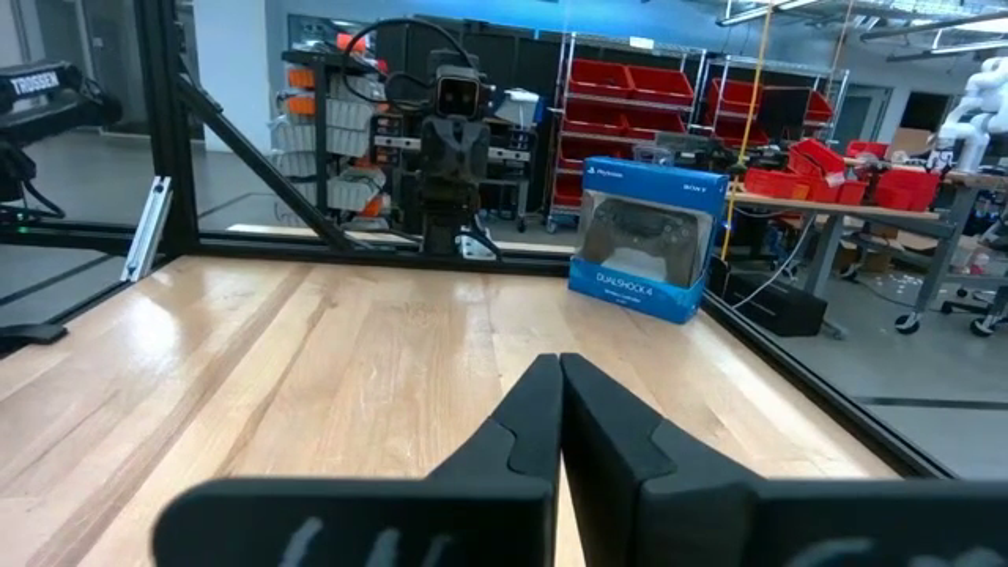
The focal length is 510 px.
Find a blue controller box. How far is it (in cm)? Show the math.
Pixel: (652, 205)
Opposite edges: (633, 307), (657, 166)
Span in the image = √((657 - 633)² + (307 - 166)²) = 143 px
Physical span ≈ 17.9 cm
Distance from the camera = focal length · physical span / span in the image = 510 · 17.9 / 143 = 63.8 cm
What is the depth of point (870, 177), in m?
2.479
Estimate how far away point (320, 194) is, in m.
2.613
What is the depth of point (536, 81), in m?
3.747
